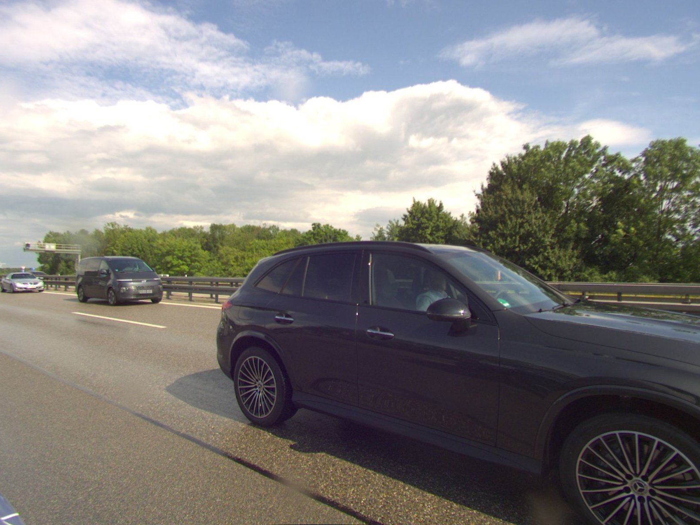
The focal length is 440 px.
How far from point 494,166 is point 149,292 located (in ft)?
105

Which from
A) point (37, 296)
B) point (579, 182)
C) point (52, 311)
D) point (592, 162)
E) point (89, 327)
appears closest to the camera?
point (89, 327)

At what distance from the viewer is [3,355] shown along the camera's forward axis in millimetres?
7077

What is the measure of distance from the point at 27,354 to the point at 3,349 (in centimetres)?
107

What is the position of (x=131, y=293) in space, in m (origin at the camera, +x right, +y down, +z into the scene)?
(-8.58, 1.17, 16.57)

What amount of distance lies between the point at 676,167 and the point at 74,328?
35.1 meters

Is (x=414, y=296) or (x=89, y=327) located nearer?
(x=414, y=296)

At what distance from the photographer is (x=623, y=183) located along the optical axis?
3431cm

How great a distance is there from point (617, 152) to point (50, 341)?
3811 centimetres

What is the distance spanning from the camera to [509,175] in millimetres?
37246

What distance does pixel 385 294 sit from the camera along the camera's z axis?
4369 mm

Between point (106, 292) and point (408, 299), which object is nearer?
point (408, 299)

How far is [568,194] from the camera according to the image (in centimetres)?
3266

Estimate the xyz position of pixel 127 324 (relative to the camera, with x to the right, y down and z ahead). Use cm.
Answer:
(-579, 157, 1097)

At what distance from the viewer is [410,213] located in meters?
40.7

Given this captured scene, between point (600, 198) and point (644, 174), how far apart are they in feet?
11.9

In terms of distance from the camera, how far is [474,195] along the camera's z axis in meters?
37.9

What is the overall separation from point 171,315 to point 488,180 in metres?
35.1

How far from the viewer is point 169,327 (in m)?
10.3

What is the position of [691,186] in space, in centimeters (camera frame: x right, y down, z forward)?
(2464, -538, 3334)

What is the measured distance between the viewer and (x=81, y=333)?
370 inches

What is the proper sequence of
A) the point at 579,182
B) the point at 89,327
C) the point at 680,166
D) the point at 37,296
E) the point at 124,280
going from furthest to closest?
the point at 579,182, the point at 680,166, the point at 37,296, the point at 124,280, the point at 89,327
